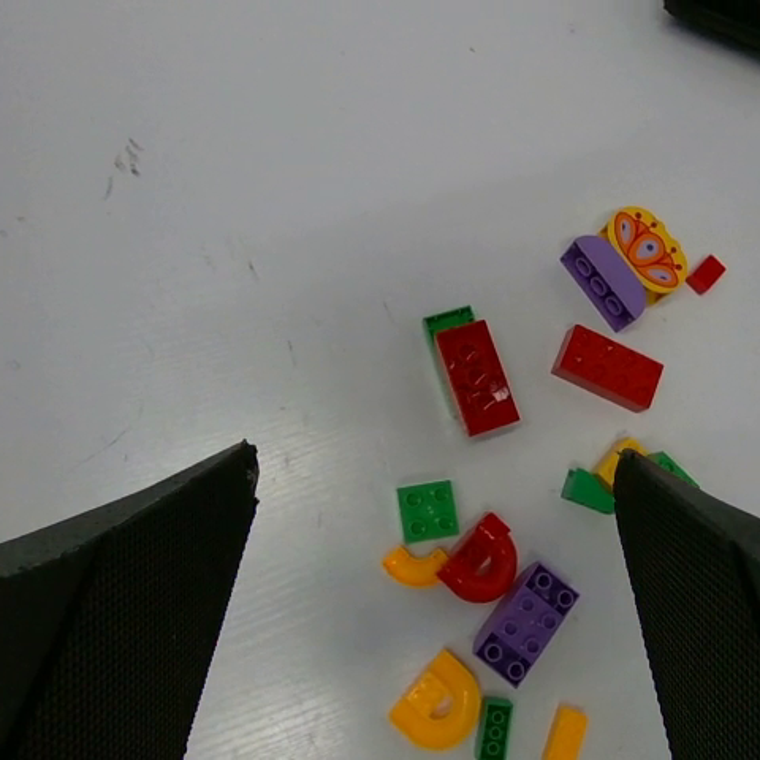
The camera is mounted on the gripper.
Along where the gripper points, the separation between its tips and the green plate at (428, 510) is 8.9 cm.
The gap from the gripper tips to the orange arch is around 25.3 cm.
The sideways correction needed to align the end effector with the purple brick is 4.6 cm right.
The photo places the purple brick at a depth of 35.0 cm.
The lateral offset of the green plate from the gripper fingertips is 1.2 cm left.
